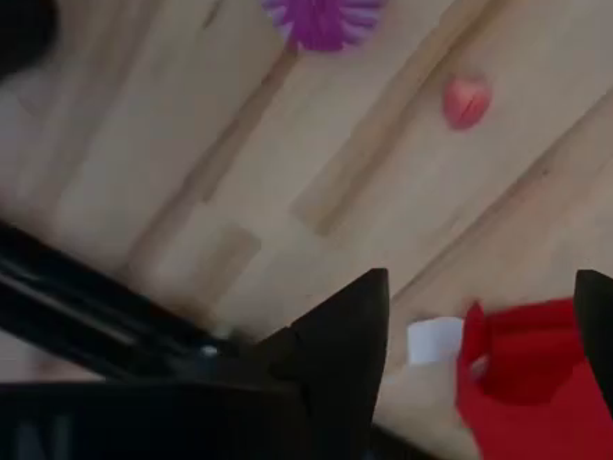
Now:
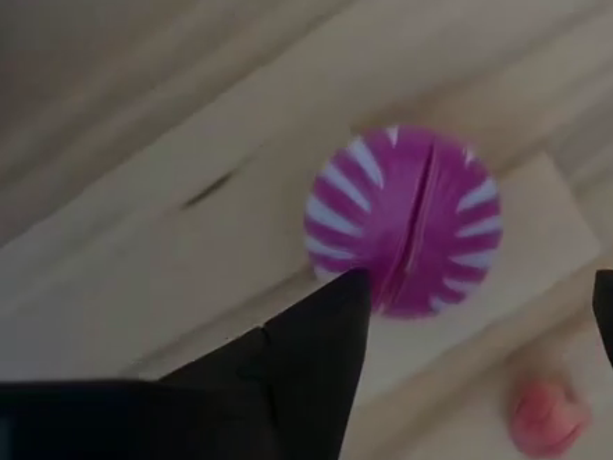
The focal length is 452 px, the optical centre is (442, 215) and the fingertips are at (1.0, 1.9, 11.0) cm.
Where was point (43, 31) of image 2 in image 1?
out of view
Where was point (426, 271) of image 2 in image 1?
[326, 3]
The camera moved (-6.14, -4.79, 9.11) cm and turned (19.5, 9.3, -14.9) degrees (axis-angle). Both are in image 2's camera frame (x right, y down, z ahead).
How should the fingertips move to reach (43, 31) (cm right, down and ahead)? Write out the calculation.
Match in image 1: out of view, so can't triangulate
Depth ≈ 13.4 cm
Right of the camera ≈ -12.0 cm
Down from the camera ≈ -5.5 cm
Offset = (right, down, depth) - fingertips = (-12.0, -5.5, 13.4) - (1.0, 1.9, 11.0) = (-13.0, -7.4, 2.4) cm
If I closed now, would that point be between the fingertips? no
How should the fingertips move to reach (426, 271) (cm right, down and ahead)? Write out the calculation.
Match in image 1: (326, 3)
Lens distortion: small
With the camera's turn undone = (326, 3) rotated by (-19.5, -9.3, 14.9) degrees = (298, 134)
Disparity in y = 134 - 271 = -137 px
Pixels from centre = 134 - 215 = -81 px
Depth = (focal length * move down - pixels from centre * move ahead) / disparity = (452 * (-4.79) - (-81) * 9.11) / (-137) = (-2165.08 - (-737.91)) / (-137) = -1427.17 / (-137) = 10.4 cm
Right of the camera = (x - centre x) * depth / focal length = (426 - 442) * 10.4 / 452 = -0.4 cm
Down from the camera = (y - centre y) * depth / focal length = (271 - 215) * 10.4 / 452 = 1.3 cm
Offset = (right, down, depth) - fingertips = (-0.4, 1.3, 10.4) - (1.0, 1.9, 11.0) = (-1.4, -0.6, -0.6) cm
If I closed now, would that point be between the fingertips? yes
